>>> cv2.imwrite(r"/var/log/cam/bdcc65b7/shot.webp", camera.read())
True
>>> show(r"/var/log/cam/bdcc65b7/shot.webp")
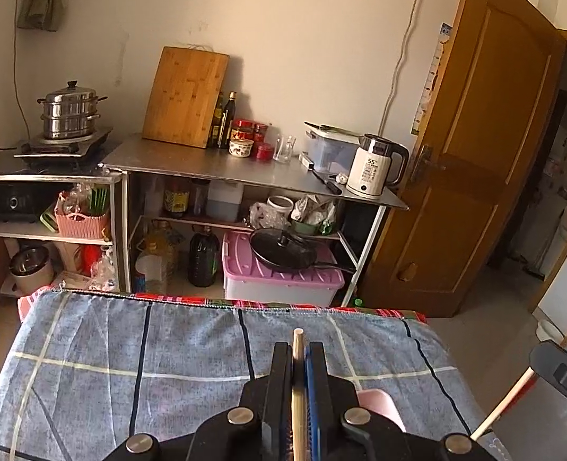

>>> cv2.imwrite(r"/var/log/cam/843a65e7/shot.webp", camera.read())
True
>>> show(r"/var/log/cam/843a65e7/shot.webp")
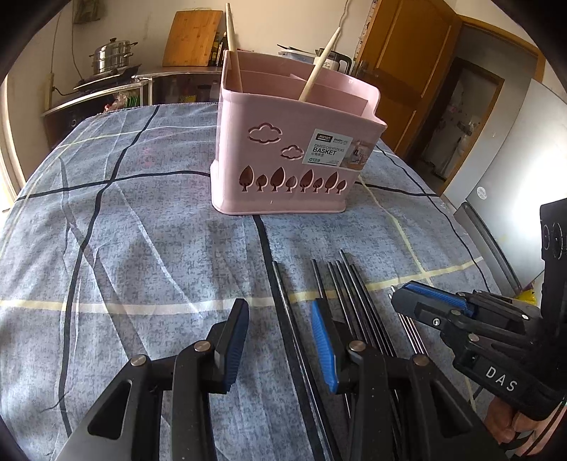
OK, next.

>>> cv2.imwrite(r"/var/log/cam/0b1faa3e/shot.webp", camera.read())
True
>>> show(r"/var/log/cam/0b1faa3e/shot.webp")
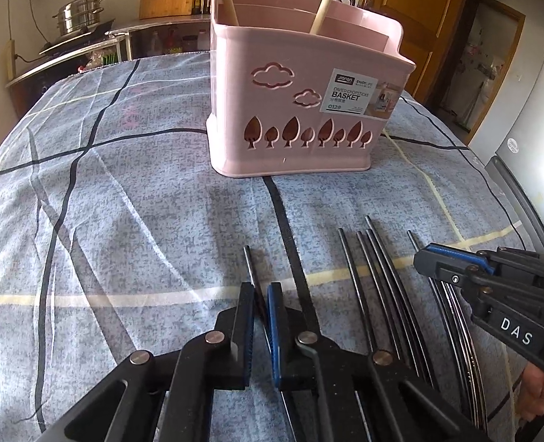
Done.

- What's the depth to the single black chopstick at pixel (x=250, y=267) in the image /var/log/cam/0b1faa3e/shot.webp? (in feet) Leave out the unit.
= 0.4
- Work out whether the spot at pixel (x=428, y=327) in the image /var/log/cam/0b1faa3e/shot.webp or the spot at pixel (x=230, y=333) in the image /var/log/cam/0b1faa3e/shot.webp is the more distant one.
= spot at pixel (x=428, y=327) in the image /var/log/cam/0b1faa3e/shot.webp
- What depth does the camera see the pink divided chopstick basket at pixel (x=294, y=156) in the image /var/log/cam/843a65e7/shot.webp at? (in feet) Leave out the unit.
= 0.5
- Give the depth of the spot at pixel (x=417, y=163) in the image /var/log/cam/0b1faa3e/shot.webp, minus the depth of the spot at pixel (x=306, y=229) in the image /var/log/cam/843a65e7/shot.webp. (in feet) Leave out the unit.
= 0.1
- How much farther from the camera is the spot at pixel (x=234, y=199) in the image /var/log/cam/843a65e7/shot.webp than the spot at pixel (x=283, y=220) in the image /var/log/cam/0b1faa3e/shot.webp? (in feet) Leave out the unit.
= 0.1
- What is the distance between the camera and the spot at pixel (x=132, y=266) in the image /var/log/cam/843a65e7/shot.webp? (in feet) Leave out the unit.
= 0.4
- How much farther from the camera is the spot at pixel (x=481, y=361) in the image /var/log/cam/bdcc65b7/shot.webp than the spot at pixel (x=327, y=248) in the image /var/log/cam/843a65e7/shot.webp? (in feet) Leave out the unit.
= 4.6
